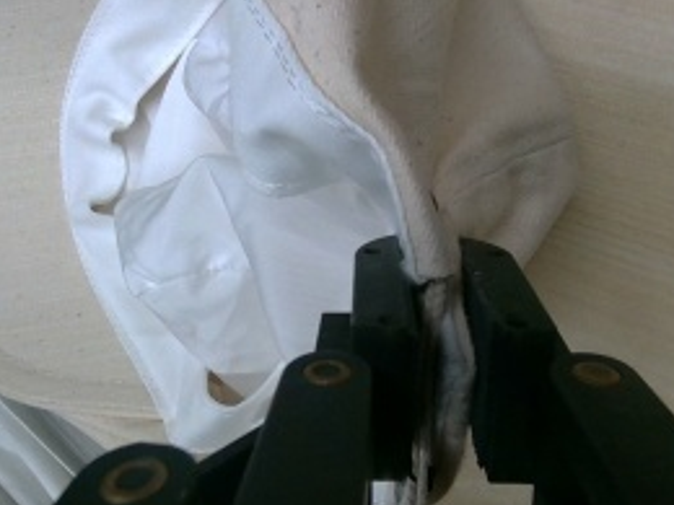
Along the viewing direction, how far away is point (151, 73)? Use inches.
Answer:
7.9in, roughly.
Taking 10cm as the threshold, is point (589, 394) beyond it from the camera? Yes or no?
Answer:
no
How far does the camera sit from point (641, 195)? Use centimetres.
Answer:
Estimated at 15.6cm.
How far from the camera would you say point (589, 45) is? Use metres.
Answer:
It's about 0.157m away.
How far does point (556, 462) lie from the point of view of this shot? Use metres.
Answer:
Around 0.071m.
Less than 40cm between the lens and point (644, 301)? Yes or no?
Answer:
yes
